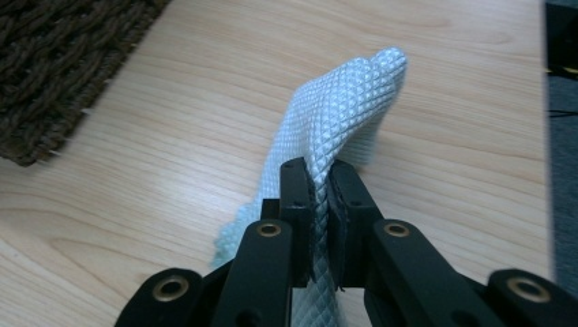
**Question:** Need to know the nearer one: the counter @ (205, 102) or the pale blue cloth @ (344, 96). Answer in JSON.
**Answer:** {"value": "pale blue cloth"}

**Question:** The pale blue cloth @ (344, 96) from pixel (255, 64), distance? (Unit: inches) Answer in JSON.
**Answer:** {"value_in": 4.4}

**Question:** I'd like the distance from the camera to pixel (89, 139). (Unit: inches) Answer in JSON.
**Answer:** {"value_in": 6.7}

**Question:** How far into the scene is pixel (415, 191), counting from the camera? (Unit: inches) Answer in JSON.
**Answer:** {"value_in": 6.2}

